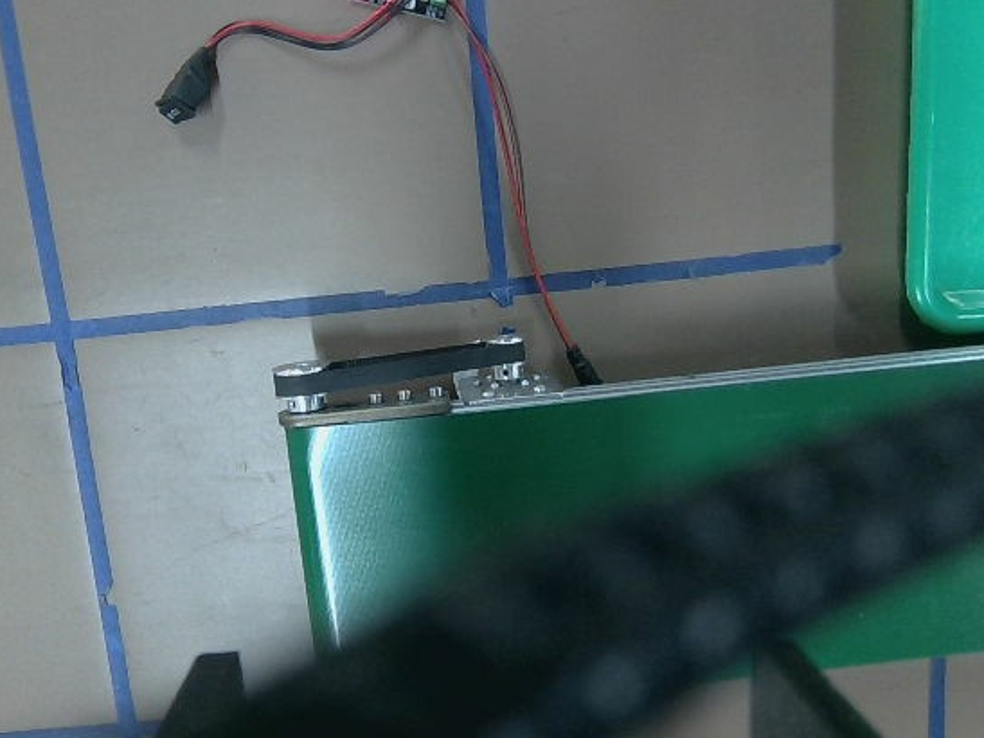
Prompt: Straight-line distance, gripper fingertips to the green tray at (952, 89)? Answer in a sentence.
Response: The gap between the jaw tips and the green tray at (952, 89) is about 16.9 in.

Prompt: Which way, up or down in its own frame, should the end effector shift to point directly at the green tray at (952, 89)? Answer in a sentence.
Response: To aim directly at the green tray at (952, 89), the end effector must shift, in its own frame, up.

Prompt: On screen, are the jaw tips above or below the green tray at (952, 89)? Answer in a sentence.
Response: The jaw tips appear below the green tray at (952, 89) in the frame.

